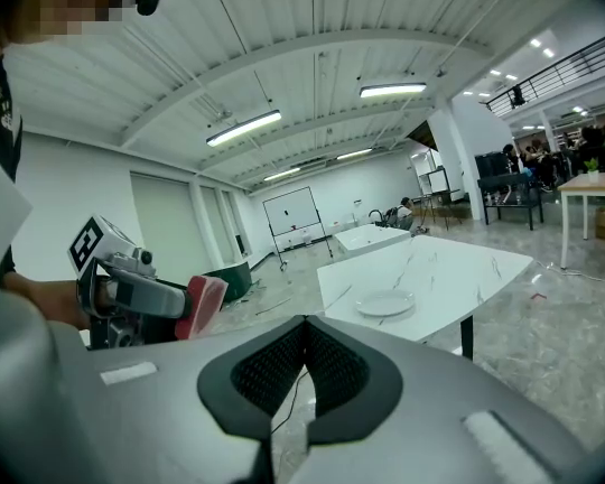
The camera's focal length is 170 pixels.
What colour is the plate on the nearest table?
White
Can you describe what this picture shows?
A gripper's black jaws face a marble-patterned table with a plate on it in a large, bright room, with a second gripper-like device at the left and people in the background.
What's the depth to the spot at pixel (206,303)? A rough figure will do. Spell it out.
Fifteen centimetres.
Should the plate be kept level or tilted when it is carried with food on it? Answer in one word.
Level
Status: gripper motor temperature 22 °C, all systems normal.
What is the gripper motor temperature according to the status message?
22 °C
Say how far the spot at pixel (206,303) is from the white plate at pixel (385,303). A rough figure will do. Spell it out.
Forty-nine centimetres.
